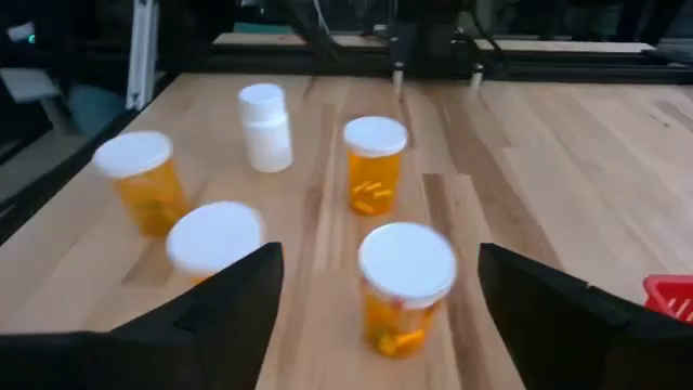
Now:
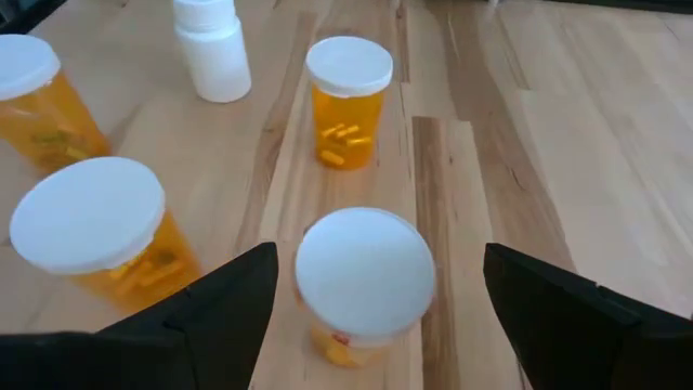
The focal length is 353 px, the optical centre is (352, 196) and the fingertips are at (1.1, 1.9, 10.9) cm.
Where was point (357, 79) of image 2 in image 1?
[382, 144]
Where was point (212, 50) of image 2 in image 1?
[268, 134]
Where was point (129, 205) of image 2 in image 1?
[240, 232]
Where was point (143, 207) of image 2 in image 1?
[250, 233]
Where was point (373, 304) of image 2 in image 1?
[416, 280]
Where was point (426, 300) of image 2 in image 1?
[452, 276]
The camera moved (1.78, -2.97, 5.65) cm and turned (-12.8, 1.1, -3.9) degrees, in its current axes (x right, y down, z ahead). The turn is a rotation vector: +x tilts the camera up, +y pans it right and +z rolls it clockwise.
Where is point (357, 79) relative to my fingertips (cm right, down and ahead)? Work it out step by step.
Same point in image 1: (382, 144)
Lens distortion: small
Without the rotation = (382, 144) rotated by (12.8, -1.1, 3.9) degrees = (383, 62)
Disparity in x = 383 − 357 = 26 px
Pixels from centre = 383 − 352 = 31 px
Depth = (focal length × move right − pixels from centre × move ahead) ÷ disparity = (353 × 1.78 − 31 × 5.65) ÷ 26 = (628.34 − 175.15) ÷ 26 = 453.19 ÷ 26 = 17.4 cm
Right of the camera = (x − centre x) × depth ÷ focal length = (357 − 352) × 17.4 ÷ 353 = 0.2 cm
Down from the camera = (y − centre y) × depth ÷ focal length = (79 − 196) × 17.4 ÷ 353 = -5.8 cm
Offset = (right, down, depth) − fingertips = (0.2, -5.8, 17.4) − (1.1, 1.9, 10.9) = (-0.9, -7.7, 6.5) cm
Would the fingertips close on that exact spot? no
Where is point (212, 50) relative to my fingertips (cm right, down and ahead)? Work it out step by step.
Same point in image 1: (268, 134)
Lens distortion: small
Without the rotation = (268, 134) rotated by (12.8, -1.1, 3.9) degrees = (262, 41)
Disparity in x = 262 − 212 = 50 px
Pixels from centre = 262 − 352 = -90 px
Depth = (focal length × move right − pixels from centre × move ahead) ÷ disparity = (353 × 1.78 − (-90) × 5.65) ÷ 50 = (628.34 − (-508.5)) ÷ 50 = 1136.84 ÷ 50 = 22.7 cm
Right of the camera = (x − centre x) × depth ÷ focal length = (212 − 352) × 22.7 ÷ 353 = -9.0 cm
Down from the camera = (y − centre y) × depth ÷ focal length = (50 − 196) × 22.7 ÷ 353 = -9.4 cm
Offset = (right, down, depth) − fingertips = (-9.0, -9.4, 22.7) − (1.1, 1.9, 10.9) = (-10.1, -11.3, 11.8) cm
Would the fingertips close on that exact spot? no
